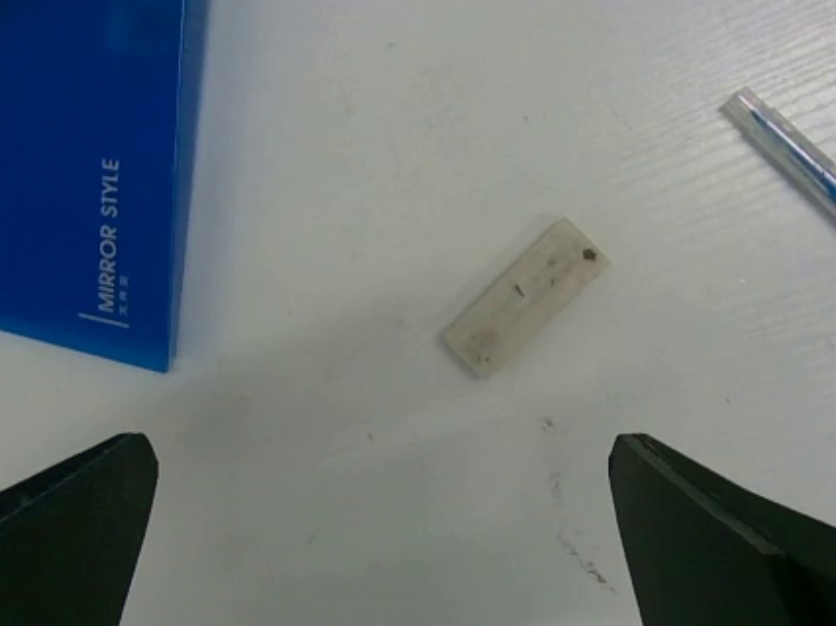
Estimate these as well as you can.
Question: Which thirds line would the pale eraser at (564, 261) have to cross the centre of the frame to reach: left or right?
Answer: Left.

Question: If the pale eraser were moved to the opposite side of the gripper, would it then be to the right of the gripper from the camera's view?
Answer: No.

